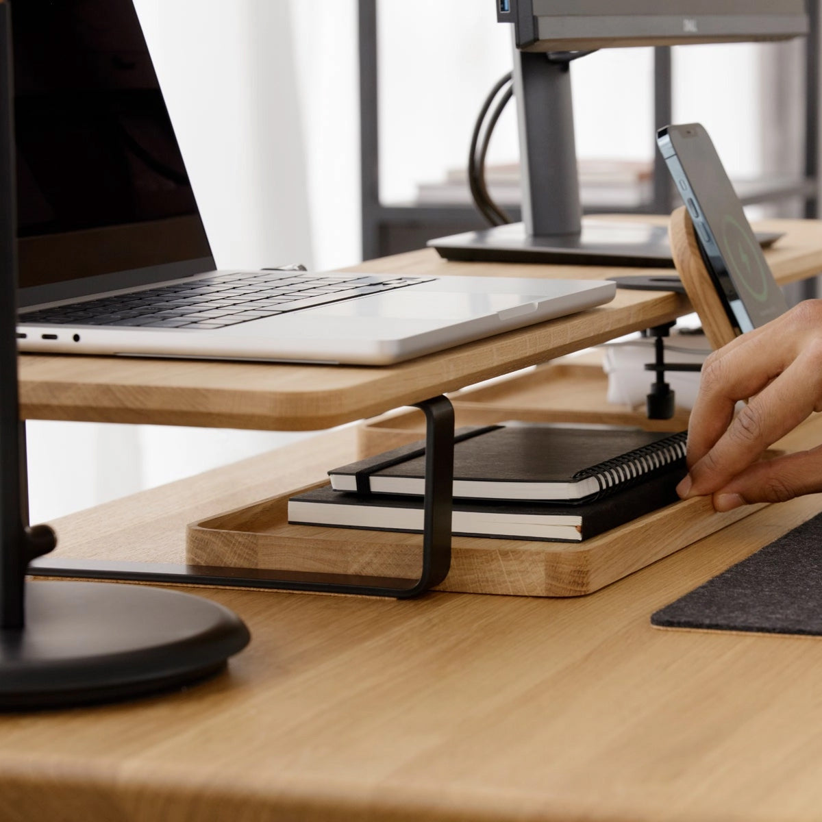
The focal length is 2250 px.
Query: How far off is the wooden tray near (470,552) from whoever took this picture? Answer in a sentence.
Result: From where the picture was taken, the wooden tray near (470,552) is about 41.1 inches away.
Query: I want to know how far the laptop keyboard is from the camera. Answer in a sentence.
Result: The laptop keyboard lies at roughly 42.7 inches from the camera.
Query: Need to know if the black cable near (482,152) is further from the camera than the black hardcover notebook near (489,511). (Y/N)
Result: Y
Query: dist the laptop keyboard near (221,301) to the wooden phone stand near (698,279)? Answer in a sentence.
Result: From the laptop keyboard near (221,301) to the wooden phone stand near (698,279) it is 11.6 inches.
Query: Report the depth value at the wooden phone stand. Answer in a sentence.
Result: In camera coordinates, the wooden phone stand has a depth of 48.8 inches.
Query: How far is the smartphone near (720,227) to the black hardcover notebook near (489,511)? Answer in a sentence.
Result: The actual distance between the smartphone near (720,227) and the black hardcover notebook near (489,511) is close to 11.6 inches.
